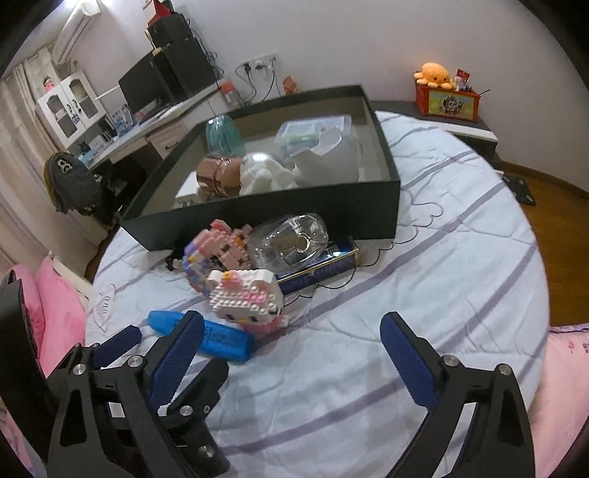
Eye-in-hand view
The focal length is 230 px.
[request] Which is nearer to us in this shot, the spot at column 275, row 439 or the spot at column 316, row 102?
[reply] spot at column 275, row 439
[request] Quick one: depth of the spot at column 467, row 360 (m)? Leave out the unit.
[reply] 0.094
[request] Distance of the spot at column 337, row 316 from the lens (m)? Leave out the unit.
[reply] 0.141
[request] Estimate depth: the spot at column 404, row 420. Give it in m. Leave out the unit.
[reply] 0.089
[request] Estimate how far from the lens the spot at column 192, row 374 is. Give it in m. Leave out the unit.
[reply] 0.141
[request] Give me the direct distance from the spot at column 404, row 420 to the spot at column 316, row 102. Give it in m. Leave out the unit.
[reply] 0.365
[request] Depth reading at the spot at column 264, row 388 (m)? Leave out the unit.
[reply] 0.125
